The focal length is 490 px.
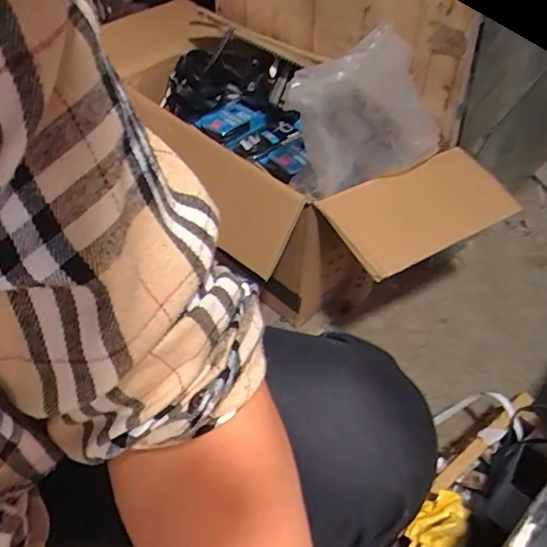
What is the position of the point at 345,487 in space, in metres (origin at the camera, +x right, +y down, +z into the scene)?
(0.040, 0.117, 0.268)

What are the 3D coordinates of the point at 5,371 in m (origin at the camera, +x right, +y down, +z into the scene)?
(-0.101, 0.037, 0.184)

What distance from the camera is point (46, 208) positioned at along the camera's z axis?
15.2 centimetres

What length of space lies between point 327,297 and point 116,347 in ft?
2.34

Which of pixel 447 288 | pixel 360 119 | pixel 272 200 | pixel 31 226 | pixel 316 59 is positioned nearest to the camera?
pixel 31 226

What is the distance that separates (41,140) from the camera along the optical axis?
150 millimetres

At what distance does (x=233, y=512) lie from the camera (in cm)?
22.1

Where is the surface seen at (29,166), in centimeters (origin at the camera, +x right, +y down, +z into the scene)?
(-7.4, -3.2, 14.8)

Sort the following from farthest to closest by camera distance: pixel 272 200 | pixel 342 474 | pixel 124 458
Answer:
pixel 272 200 → pixel 342 474 → pixel 124 458

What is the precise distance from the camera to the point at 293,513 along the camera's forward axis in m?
0.24

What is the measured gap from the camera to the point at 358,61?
22.06 inches

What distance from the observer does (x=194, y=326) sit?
0.20 meters

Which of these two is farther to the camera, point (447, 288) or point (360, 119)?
point (447, 288)

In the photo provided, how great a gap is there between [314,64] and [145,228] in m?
0.68

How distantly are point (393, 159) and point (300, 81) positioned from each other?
188mm

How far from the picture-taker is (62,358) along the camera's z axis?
0.17 metres

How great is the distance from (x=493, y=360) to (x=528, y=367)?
0.215 feet

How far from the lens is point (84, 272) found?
155mm

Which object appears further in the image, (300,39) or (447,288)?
(447,288)

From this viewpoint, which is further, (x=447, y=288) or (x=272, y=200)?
(x=447, y=288)

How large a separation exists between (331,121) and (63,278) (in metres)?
0.47

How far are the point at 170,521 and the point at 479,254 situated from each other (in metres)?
0.97

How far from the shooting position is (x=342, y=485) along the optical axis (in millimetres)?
268
